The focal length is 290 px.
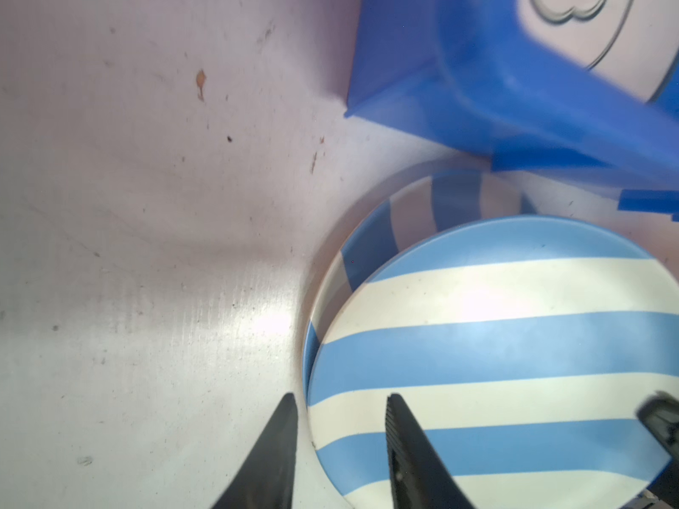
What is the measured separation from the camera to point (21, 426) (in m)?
0.121

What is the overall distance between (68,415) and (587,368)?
9.84 inches

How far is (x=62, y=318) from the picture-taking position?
0.118m

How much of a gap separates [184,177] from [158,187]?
0.43 inches

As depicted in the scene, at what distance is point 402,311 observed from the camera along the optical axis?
0.141 metres

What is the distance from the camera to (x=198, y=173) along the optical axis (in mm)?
124

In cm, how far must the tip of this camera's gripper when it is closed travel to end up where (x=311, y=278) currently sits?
7.2

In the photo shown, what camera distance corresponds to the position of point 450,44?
5.9cm

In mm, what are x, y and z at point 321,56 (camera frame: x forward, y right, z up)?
(132, -8, 87)

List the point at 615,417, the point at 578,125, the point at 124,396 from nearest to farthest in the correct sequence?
the point at 578,125 < the point at 124,396 < the point at 615,417

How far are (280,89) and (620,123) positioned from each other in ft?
0.396

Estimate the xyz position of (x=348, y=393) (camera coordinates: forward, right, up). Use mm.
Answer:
(155, 5, -70)

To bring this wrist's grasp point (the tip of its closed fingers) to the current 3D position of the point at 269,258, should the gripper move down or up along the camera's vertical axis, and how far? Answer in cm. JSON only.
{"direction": "up", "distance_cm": 4.7}

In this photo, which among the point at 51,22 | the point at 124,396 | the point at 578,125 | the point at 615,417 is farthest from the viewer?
the point at 615,417

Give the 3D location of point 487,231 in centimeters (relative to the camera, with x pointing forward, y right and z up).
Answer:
(12.5, 6.5, 1.0)

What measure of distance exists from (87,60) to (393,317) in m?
0.158

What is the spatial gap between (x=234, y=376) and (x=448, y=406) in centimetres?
11.6

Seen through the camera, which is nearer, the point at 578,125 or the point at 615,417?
the point at 578,125

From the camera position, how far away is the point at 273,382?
160 millimetres

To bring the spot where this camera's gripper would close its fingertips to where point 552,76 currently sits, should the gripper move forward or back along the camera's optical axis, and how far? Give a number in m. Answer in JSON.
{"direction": "back", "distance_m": 0.034}

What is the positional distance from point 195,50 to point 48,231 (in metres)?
0.087

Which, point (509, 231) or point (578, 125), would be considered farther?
point (509, 231)

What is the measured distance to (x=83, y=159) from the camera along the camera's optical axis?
110 millimetres

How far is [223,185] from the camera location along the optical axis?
0.129m

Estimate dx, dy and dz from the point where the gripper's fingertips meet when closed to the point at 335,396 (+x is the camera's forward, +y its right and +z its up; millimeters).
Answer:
(60, -2, -22)

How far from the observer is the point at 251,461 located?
67 millimetres

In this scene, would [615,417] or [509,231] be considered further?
[615,417]
